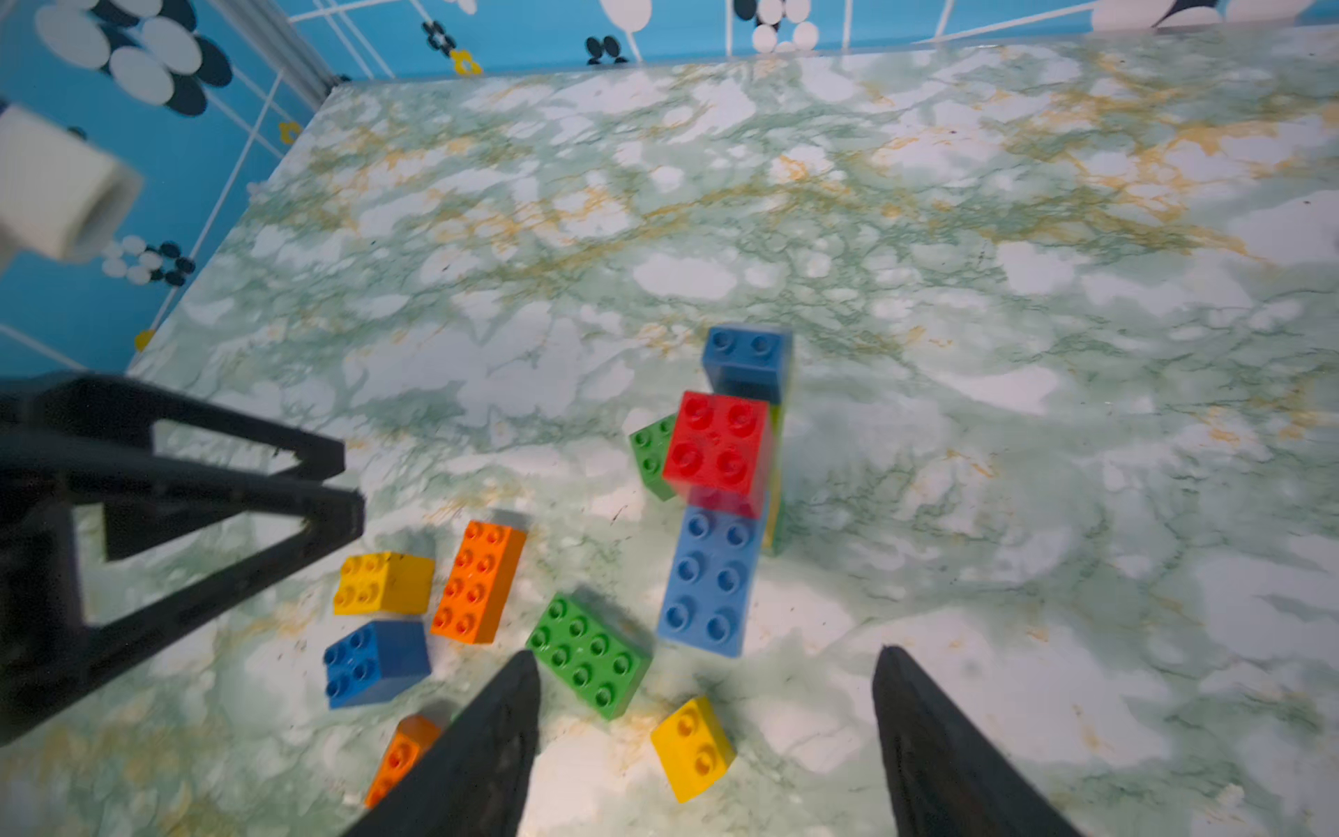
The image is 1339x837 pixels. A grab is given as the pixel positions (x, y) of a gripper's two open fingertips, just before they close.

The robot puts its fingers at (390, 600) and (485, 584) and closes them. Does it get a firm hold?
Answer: No

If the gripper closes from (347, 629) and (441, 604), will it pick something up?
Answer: Yes

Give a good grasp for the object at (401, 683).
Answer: [[366, 718], [412, 548]]

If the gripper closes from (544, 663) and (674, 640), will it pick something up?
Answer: No

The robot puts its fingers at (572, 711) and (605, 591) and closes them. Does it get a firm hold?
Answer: Yes

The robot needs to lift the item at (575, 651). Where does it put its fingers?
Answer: [[563, 702], [619, 604]]

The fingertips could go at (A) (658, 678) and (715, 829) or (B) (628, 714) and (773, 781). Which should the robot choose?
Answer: B

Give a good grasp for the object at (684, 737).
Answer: [[645, 711], [756, 774]]

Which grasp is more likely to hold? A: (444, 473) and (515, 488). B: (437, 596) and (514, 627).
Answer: B

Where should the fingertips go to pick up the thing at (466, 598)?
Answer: [[439, 574], [529, 598]]

